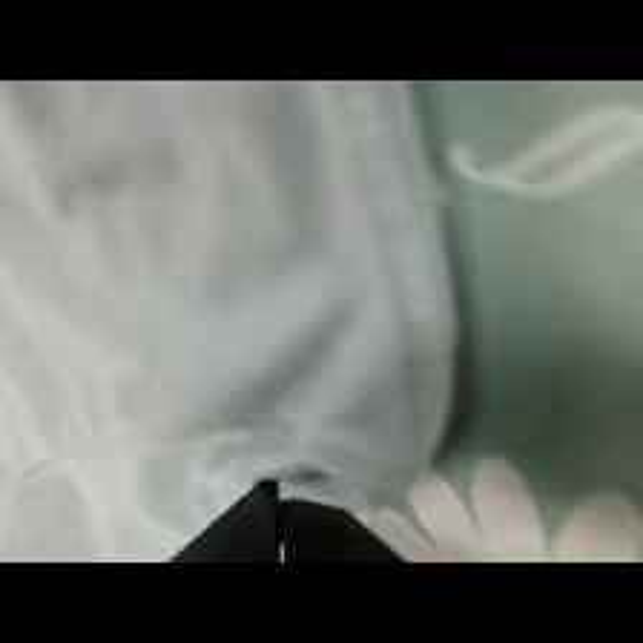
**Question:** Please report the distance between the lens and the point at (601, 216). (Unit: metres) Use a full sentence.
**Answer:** Looking through the camera, the point at (601, 216) is about 0.106 m away.

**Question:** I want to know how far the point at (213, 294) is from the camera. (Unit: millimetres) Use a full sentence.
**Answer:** The point at (213, 294) sits 170 mm from the camera.

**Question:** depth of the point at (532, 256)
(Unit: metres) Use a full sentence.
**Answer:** The point at (532, 256) lies at roughly 0.117 m from the camera.

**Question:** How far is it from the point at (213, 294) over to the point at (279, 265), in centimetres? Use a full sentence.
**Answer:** The actual distance between the point at (213, 294) and the point at (279, 265) is close to 2.5 cm.

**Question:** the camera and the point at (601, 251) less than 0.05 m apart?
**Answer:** No.

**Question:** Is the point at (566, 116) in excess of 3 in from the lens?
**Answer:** Yes.

